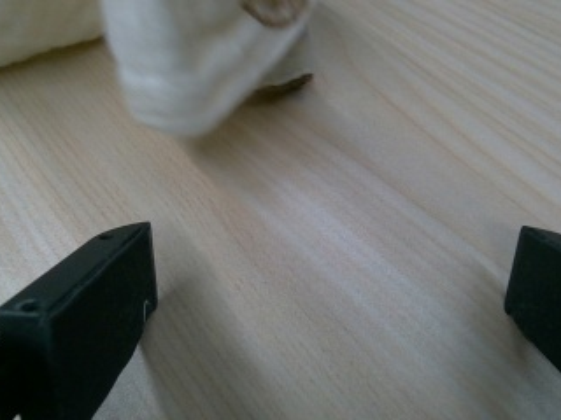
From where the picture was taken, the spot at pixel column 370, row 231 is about 10.8 cm away.
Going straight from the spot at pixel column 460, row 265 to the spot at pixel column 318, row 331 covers 4.3 cm.
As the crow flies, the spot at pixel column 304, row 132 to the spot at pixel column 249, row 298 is 5.7 cm.
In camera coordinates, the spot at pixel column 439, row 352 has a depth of 9.2 cm.
